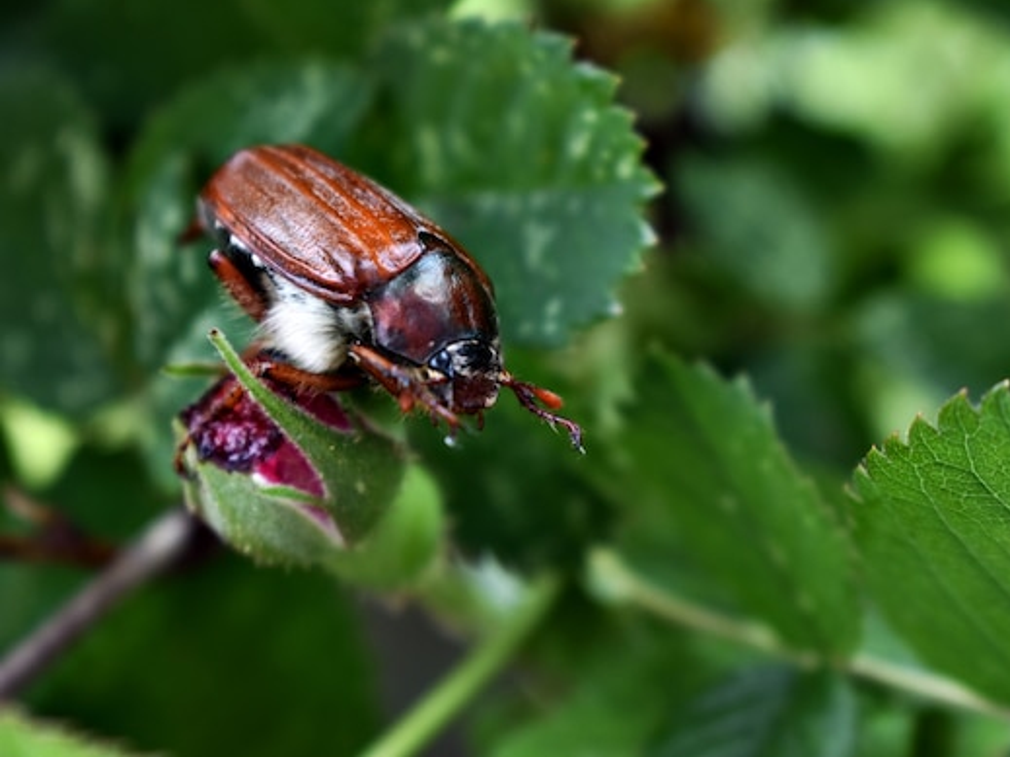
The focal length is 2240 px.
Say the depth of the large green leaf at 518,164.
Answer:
About 5.8 in from the camera.
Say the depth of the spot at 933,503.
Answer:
About 4.9 in from the camera.
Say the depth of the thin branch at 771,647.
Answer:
About 6.1 in from the camera.
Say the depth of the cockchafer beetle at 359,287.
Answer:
About 5.2 in from the camera.
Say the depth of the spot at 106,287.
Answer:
About 6.6 in from the camera.
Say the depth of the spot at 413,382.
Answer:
About 5.1 in from the camera.
